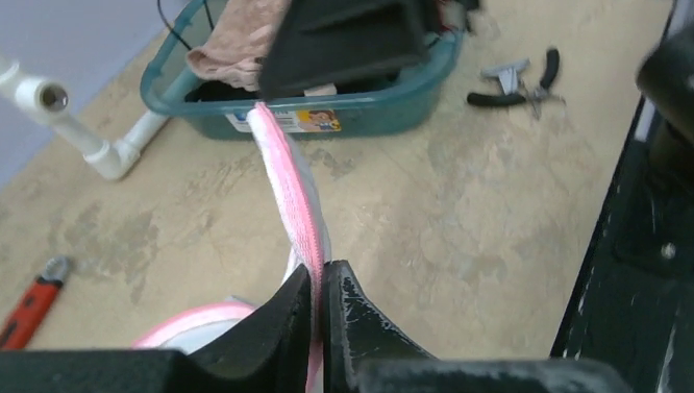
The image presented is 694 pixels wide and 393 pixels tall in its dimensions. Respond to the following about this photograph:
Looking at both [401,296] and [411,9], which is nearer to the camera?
[411,9]

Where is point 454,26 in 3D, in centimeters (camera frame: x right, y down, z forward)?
(4.3, -6.8, 17.9)

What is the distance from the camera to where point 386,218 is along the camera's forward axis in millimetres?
435

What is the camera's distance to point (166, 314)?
1.430 ft

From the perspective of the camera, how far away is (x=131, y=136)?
22.07 inches

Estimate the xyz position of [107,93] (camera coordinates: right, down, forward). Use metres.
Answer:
(-0.366, -0.158, 0.681)

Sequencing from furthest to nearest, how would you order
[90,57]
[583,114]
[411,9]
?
[90,57] → [583,114] → [411,9]

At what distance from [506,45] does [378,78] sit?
18.3 cm

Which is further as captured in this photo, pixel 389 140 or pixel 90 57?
pixel 90 57

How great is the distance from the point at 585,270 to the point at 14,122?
0.74 meters

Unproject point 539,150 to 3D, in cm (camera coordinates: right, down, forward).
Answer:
(18.7, -4.5, 43.3)

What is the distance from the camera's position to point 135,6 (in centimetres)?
72.9

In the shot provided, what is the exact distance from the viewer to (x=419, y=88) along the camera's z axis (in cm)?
40.6

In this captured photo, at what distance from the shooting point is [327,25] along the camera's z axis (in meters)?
0.18

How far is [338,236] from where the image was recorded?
17.21 inches

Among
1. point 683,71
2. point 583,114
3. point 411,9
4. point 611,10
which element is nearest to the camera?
point 411,9

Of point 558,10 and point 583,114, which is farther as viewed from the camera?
point 558,10

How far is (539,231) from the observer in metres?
0.39

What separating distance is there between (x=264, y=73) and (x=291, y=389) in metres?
0.14

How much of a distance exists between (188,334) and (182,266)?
152 mm

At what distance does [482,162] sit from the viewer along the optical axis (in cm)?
44.2

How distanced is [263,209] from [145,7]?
0.49m

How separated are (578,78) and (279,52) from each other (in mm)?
397
